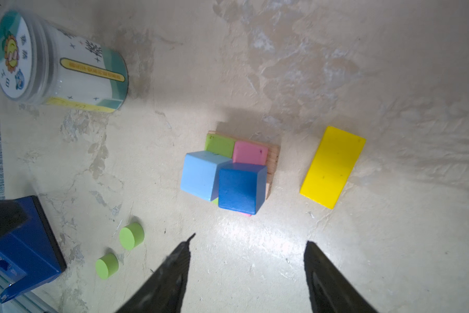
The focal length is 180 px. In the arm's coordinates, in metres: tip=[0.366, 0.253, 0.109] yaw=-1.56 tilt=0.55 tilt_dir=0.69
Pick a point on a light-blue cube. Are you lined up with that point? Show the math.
Light-blue cube: pixel (200, 175)
Going straight down, the gripper lands at: (278, 202)
Gap right in the picture ≈ -0.050 m
Gap up in the picture ≈ 0.034 m
Picture right, in the arm's axes = (cos(yaw), sin(yaw)) = (cos(-1.56), sin(-1.56)) = (0.011, -1.000)
Picture up, in the arm's axes = (-sin(yaw), cos(yaw)) = (1.000, 0.011)
Move = gap right × picture right + gap up × picture up = -0.050 × (0.011, -1.000) + 0.034 × (1.000, 0.011) = (0.033, 0.050) m
Goal = tip + move = (0.366, 0.253) + (0.033, 0.050) = (0.399, 0.303) m
Distance to move = √(0.033² + 0.050²) = 0.060 m
Lined up (within 0.02 m)? 0.060 ≥ 0.02, so no
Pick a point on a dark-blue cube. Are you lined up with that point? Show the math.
Dark-blue cube: pixel (240, 186)
Going straight down, the gripper lands at: (278, 202)
Gap right in the picture ≈ -0.016 m
Gap up in the picture ≈ 0.027 m
Picture right, in the arm's axes = (cos(yaw), sin(yaw)) = (cos(-1.56), sin(-1.56)) = (0.011, -1.000)
Picture up, in the arm's axes = (-sin(yaw), cos(yaw)) = (1.000, 0.011)
Move = gap right × picture right + gap up × picture up = -0.016 × (0.011, -1.000) + 0.027 × (1.000, 0.011) = (0.027, 0.016) m
Goal = tip + move = (0.366, 0.253) + (0.027, 0.016) = (0.393, 0.269) m
Distance to move = √(0.027² + 0.016²) = 0.031 m
Lined up (within 0.02 m)? 0.031 ≥ 0.02, so no
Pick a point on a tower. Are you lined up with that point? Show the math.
Tower: pixel (230, 173)
Going straight down, the gripper lands at: (278, 202)
Gap right in the picture ≈ -0.024 m
Gap up in the picture ≈ 0.036 m
Picture right, in the arm's axes = (cos(yaw), sin(yaw)) = (cos(-1.56), sin(-1.56)) = (0.011, -1.000)
Picture up, in the arm's axes = (-sin(yaw), cos(yaw)) = (1.000, 0.011)
Move = gap right × picture right + gap up × picture up = -0.024 × (0.011, -1.000) + 0.036 × (1.000, 0.011) = (0.036, 0.024) m
Goal = tip + move = (0.366, 0.253) + (0.036, 0.024) = (0.402, 0.277) m
Distance to move = √(0.036² + 0.024²) = 0.043 m
Lined up (within 0.02 m)? 0.043 ≥ 0.02, so no
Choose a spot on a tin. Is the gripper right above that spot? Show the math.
Tin: pixel (68, 70)
Going straight down, the gripper lands at: (278, 202)
Gap right in the picture ≈ -0.200 m
Gap up in the picture ≈ 0.127 m
Picture right, in the arm's axes = (cos(yaw), sin(yaw)) = (cos(-1.56), sin(-1.56)) = (0.011, -1.000)
Picture up, in the arm's axes = (-sin(yaw), cos(yaw)) = (1.000, 0.011)
Move = gap right × picture right + gap up × picture up = -0.200 × (0.011, -1.000) + 0.127 × (1.000, 0.011) = (0.125, 0.201) m
Goal = tip + move = (0.366, 0.253) + (0.125, 0.201) = (0.491, 0.454) m
Distance to move = √(0.125² + 0.201²) = 0.237 m
Lined up (within 0.02 m)? 0.237 ≥ 0.02, so no
